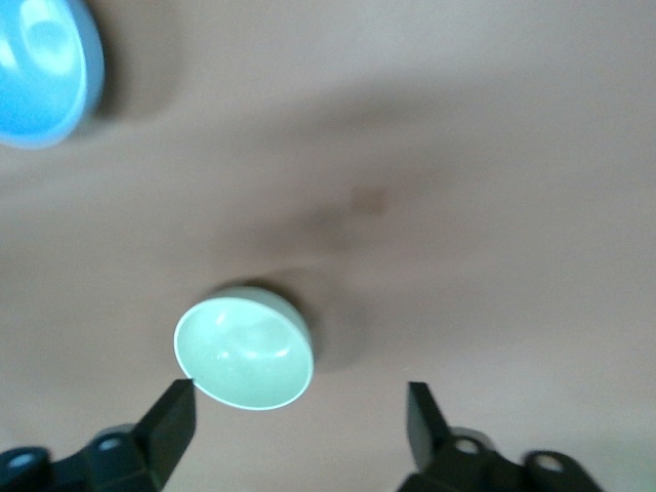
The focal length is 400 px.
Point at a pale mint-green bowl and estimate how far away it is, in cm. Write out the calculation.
Position in the image: (242, 343)
Edges: (243, 287), (243, 408)
Span in the image = 408 - 287 = 121 px
True span ~ 12.1 cm
Depth = focal length * true span / span in the image = 400 * 12.1 / 121 = 40.0 cm
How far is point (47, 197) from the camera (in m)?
0.379
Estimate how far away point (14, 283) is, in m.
0.431
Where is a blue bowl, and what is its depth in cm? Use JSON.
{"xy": [51, 48], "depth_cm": 30.5}
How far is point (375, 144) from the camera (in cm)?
32.1
